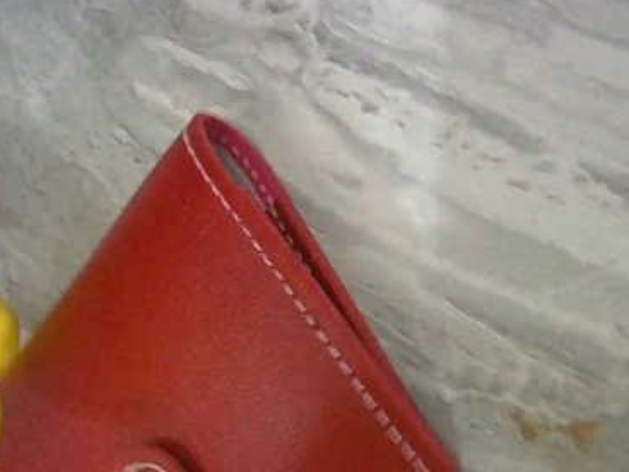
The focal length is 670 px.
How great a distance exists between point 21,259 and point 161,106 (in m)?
0.067

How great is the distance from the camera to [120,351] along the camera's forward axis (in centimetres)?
12.7

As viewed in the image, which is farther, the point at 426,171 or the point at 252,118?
the point at 252,118

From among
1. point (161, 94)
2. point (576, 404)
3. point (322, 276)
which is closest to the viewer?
point (576, 404)

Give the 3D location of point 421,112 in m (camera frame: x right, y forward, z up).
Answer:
(0.016, 0.103, 0.019)

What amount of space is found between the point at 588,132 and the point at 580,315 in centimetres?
2.4

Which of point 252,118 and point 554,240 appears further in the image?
point 252,118

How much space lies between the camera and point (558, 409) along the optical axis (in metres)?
0.092

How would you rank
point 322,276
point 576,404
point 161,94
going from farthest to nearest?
point 161,94, point 322,276, point 576,404

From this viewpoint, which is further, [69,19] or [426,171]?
[69,19]

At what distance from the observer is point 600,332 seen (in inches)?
3.47

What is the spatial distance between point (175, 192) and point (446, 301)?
0.050m

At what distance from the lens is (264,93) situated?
4.83 inches

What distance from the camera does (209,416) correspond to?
0.116 meters

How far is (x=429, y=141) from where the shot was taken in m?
0.103

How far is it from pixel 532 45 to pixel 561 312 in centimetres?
3.7

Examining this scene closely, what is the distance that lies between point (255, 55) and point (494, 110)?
4.8 cm

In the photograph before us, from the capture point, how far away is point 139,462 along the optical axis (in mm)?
125

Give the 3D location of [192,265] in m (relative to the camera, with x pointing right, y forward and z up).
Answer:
(-0.021, 0.116, -0.005)

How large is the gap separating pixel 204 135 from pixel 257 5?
27mm

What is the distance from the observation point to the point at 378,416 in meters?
0.100

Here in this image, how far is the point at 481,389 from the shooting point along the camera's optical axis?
0.099m

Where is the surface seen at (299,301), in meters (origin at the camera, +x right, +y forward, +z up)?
(-0.002, 0.105, -0.010)
